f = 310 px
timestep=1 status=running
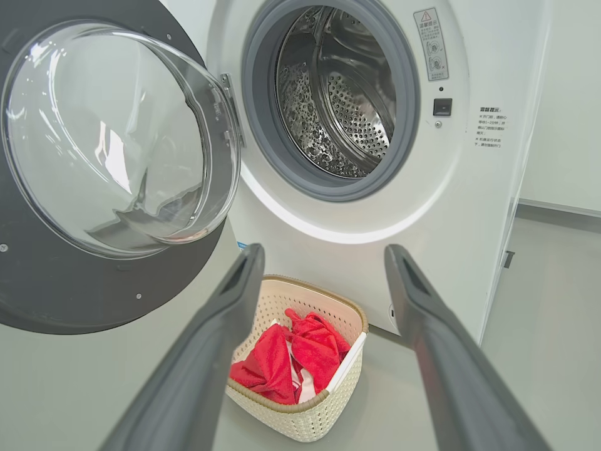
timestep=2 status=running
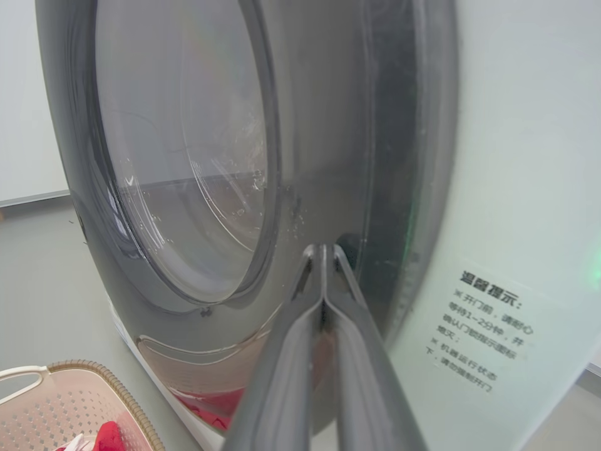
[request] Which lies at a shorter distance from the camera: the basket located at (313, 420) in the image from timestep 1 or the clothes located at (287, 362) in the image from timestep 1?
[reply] the basket
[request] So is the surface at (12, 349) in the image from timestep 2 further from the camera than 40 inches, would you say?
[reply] no
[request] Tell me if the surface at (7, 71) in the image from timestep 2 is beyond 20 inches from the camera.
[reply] yes
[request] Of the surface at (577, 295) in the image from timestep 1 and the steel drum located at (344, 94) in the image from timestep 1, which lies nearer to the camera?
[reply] the steel drum located at (344, 94) in the image from timestep 1
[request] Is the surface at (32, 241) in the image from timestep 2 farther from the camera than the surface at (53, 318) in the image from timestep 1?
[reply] yes
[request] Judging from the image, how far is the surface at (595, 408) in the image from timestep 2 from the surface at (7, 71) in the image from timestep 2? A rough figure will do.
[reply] about 66 inches
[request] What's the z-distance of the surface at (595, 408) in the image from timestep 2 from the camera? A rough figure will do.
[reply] about 25 inches
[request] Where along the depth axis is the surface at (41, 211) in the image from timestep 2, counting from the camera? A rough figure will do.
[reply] about 37 inches
